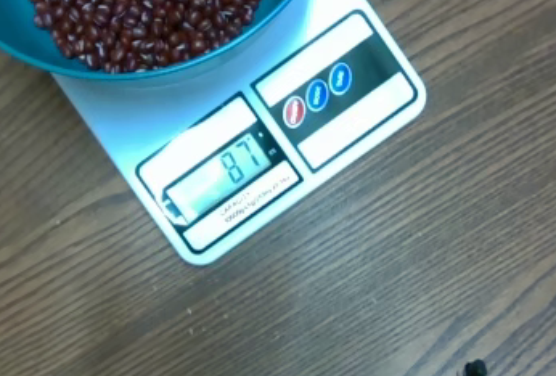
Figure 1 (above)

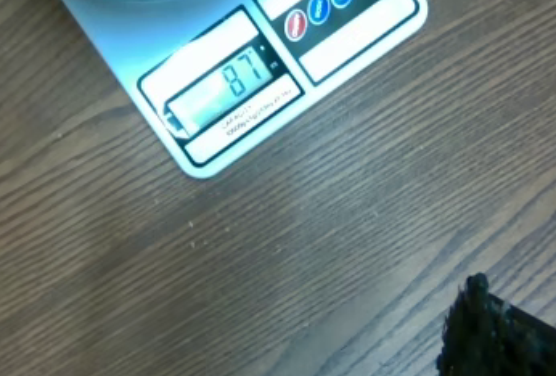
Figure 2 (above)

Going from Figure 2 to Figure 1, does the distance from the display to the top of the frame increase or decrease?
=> increase
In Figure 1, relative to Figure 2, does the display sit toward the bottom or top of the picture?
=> bottom
